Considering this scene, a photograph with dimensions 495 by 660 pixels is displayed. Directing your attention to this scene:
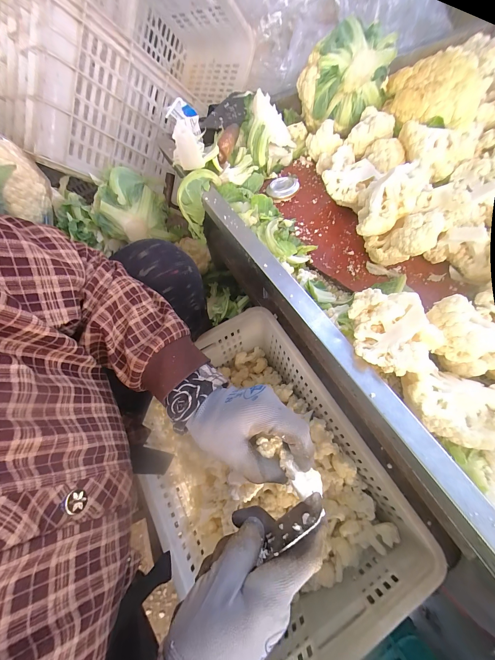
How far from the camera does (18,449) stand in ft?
0.562

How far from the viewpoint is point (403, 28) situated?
66.0 cm

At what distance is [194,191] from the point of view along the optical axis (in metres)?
0.462

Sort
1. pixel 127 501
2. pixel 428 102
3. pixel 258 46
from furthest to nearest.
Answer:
pixel 258 46, pixel 428 102, pixel 127 501

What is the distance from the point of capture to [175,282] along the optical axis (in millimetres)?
364

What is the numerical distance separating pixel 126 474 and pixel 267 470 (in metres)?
0.141

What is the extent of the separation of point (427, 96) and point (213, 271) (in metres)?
0.648

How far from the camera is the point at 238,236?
0.410 metres

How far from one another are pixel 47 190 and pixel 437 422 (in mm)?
765

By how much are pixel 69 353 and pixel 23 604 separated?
0.170 meters

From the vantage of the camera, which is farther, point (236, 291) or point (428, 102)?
point (236, 291)

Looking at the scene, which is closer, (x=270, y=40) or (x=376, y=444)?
(x=376, y=444)

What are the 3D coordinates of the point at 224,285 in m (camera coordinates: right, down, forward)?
(-0.075, -0.149, 0.836)

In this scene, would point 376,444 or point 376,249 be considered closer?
point 376,249

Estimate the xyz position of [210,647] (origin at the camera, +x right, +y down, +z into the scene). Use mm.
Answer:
(-23, 199, 158)

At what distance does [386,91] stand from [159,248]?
1.757 feet

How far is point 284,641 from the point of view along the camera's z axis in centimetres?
42.0

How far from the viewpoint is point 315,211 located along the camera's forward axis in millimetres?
478

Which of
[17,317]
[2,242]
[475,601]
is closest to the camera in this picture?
[17,317]

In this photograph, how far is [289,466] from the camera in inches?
9.11

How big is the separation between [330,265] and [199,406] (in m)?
0.313

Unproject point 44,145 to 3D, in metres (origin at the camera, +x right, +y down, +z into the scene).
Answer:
(-0.394, -0.358, 0.491)

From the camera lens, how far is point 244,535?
0.207 metres
